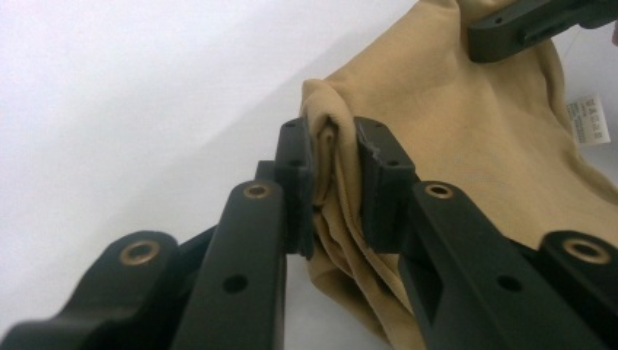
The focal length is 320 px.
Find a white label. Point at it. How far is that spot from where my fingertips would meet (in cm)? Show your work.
Where the fingertips would meet: at (323, 161), depth ≈ 10.8 cm
White label: at (591, 118), depth ≈ 20.7 cm
Ahead = object depth - fingertip depth = 20.7 - 10.8 = 9.9 cm
Right of the fingertips ≈ 18.1 cm
Down from the fingertips ≈ -3.3 cm
Total distance = sqrt(ahead^2 + right^2 + down^2) = sqrt(9.9^2 + 18.1^2 + (-3.3)^2) = 20.9 cm
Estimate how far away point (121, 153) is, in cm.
15.5
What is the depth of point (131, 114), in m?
0.166
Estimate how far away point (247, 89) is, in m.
0.188
